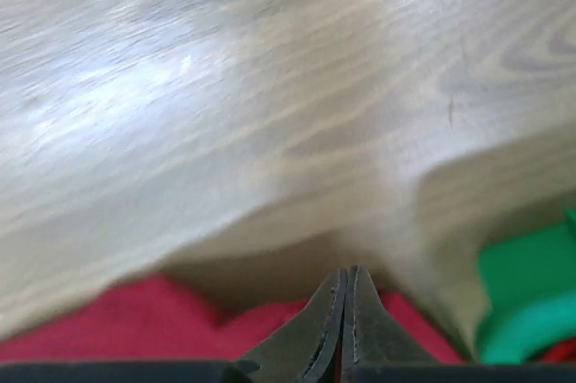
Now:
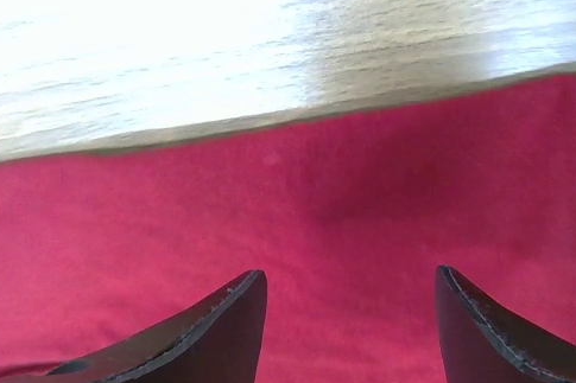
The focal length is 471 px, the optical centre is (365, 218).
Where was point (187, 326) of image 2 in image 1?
on the gripper
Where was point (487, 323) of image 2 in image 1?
on the gripper
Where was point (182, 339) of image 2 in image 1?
on the gripper
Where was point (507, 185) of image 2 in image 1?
out of view
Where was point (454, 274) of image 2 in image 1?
on the gripper
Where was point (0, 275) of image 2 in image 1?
out of view
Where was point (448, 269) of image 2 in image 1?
on the gripper
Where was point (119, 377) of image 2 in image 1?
on the gripper
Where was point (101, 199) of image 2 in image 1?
out of view
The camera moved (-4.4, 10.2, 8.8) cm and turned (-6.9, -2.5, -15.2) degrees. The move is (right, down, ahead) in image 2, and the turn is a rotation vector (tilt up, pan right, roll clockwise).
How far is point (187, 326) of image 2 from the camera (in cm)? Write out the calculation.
In image 1: it moves with the camera, so can't triangulate
Estimated depth ~ 9.5 cm
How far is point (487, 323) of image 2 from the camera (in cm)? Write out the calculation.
In image 1: it moves with the camera, so can't triangulate
Estimated depth ~ 9.6 cm
